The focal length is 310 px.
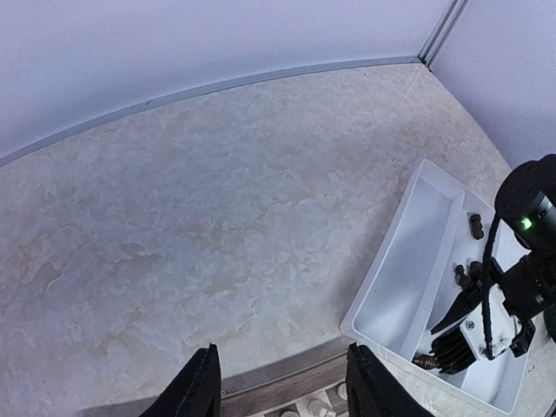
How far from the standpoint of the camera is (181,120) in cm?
40.2

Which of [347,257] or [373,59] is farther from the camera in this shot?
[373,59]

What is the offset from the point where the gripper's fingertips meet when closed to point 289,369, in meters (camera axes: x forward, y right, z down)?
(0.184, 0.009, 0.110)

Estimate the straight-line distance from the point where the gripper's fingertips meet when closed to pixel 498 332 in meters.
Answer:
0.206

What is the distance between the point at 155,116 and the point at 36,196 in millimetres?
200

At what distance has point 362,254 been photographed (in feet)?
1.156

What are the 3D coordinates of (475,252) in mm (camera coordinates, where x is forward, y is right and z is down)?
(379, 285, 63)

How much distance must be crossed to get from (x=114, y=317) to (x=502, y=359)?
48.6cm

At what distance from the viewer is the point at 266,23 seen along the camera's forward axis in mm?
404

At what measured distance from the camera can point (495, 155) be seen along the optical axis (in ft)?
1.646

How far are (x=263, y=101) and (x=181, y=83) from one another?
0.132 meters

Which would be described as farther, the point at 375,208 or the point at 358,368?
the point at 375,208

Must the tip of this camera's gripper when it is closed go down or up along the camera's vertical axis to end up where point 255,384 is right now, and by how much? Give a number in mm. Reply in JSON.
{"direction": "down", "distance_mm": 120}

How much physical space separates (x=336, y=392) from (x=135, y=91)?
18.14 inches

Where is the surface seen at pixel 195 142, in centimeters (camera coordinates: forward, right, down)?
(38.8, -11.0, -8.8)

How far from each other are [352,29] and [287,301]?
0.481m

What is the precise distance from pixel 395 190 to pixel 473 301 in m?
0.200

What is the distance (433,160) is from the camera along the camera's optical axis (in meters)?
0.453

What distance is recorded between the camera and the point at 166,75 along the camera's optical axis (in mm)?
404

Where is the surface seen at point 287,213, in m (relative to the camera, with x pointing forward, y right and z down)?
(0.361, 0.010, 0.005)

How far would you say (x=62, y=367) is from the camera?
23.2cm

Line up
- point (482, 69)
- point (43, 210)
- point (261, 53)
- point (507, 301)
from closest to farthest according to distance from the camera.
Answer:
1. point (507, 301)
2. point (43, 210)
3. point (261, 53)
4. point (482, 69)

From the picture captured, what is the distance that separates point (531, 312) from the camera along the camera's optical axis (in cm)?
19.8

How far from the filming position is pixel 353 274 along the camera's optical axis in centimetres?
33.8

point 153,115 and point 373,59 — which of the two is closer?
point 153,115

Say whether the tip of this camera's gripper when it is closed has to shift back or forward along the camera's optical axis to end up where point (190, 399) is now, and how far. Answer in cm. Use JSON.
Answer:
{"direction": "back", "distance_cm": 3.0}

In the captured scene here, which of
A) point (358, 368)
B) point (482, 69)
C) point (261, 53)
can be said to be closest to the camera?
point (358, 368)
